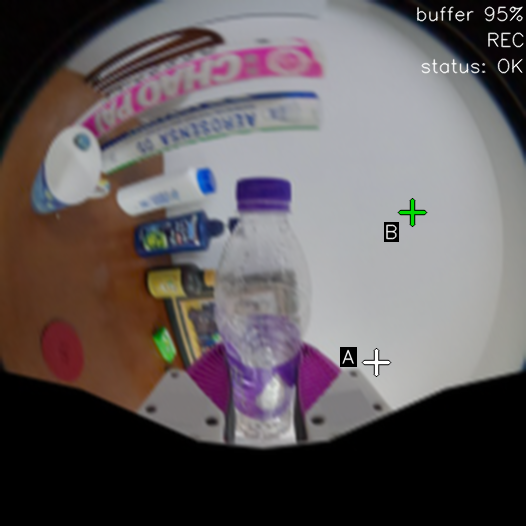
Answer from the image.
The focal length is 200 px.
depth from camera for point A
Around 0.613 m.
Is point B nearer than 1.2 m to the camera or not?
yes
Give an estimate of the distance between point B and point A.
That's roughly 0.546 m.
